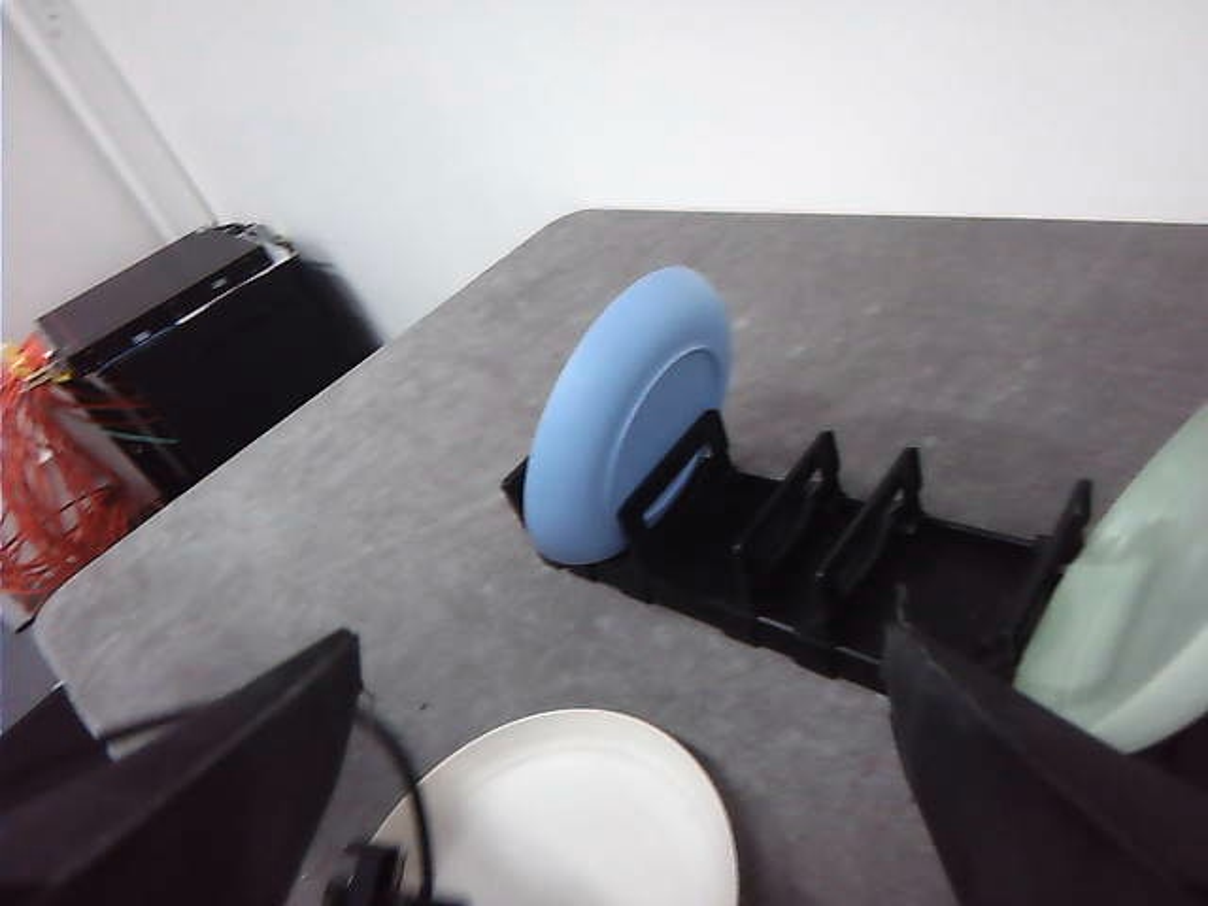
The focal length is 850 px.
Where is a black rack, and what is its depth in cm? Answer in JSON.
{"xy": [799, 567], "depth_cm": 51.2}
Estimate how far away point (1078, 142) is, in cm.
67.8
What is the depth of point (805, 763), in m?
0.429
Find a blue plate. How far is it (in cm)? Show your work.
Location: (648, 367)
Edge pixels: (534, 542), (711, 285)
Size in pixels = √((711 − 534)² + (542 − 285)²) = 312 px
Real size ≈ 18.4 cm
Depth = focal length × real size / size in pixels = 850 × 18.4 / 312 = 50.1 cm
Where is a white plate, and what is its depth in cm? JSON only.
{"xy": [563, 806], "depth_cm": 45.2}
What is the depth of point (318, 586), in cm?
68.2
